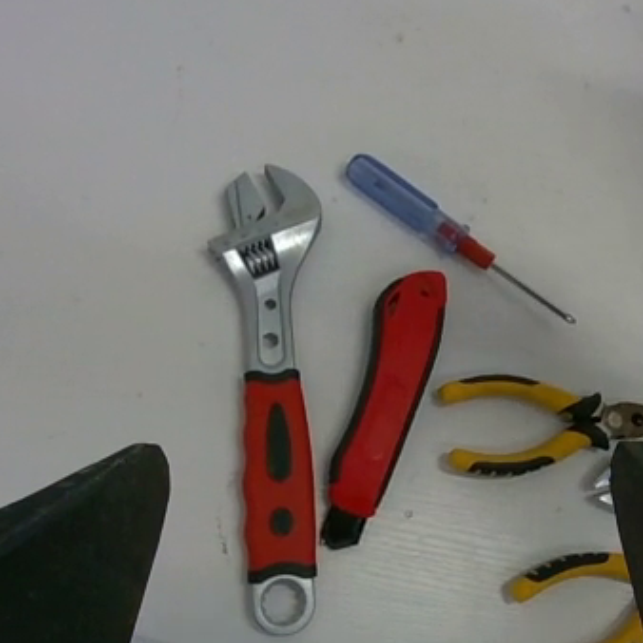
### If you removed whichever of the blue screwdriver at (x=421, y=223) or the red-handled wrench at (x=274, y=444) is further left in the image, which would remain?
the blue screwdriver

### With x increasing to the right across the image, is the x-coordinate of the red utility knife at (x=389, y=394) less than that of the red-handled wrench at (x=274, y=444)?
no

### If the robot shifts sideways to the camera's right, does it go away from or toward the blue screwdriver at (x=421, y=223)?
toward

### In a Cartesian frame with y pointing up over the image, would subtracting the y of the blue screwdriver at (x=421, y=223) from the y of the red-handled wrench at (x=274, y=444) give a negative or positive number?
negative

